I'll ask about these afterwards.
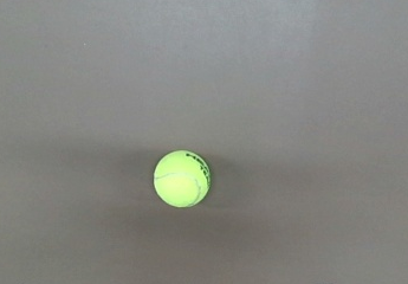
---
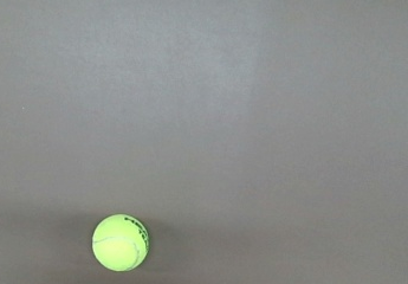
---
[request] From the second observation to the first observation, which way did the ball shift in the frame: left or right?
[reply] right
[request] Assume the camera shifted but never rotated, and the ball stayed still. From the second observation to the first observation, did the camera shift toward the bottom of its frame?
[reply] yes
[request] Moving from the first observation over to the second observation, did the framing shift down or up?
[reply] up
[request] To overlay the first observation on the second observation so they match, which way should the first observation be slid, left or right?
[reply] left
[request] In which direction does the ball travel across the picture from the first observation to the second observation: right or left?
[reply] left
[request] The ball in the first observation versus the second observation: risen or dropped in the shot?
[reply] risen
